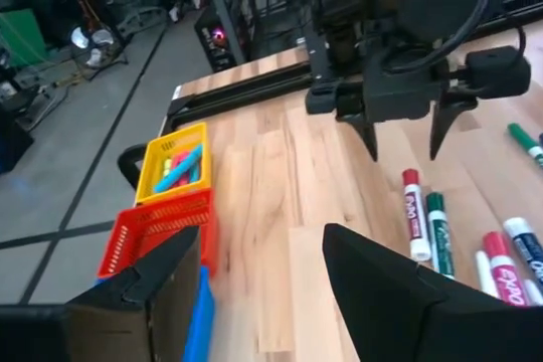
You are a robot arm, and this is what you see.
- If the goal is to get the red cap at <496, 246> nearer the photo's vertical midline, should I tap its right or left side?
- right
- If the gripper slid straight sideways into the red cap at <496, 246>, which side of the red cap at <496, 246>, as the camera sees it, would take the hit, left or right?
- left
